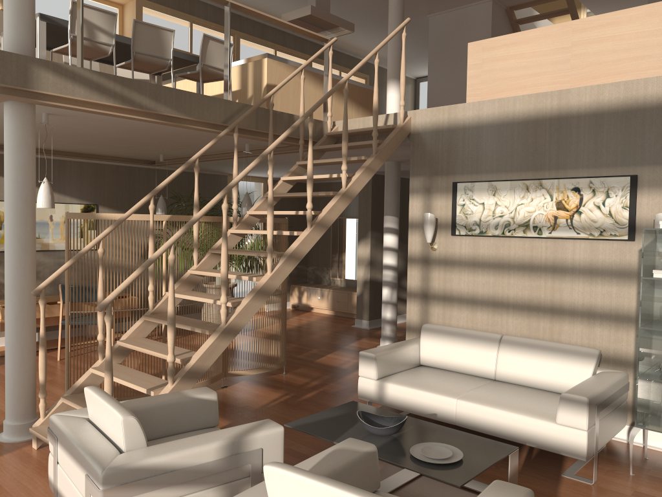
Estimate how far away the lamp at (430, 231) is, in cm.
533.6
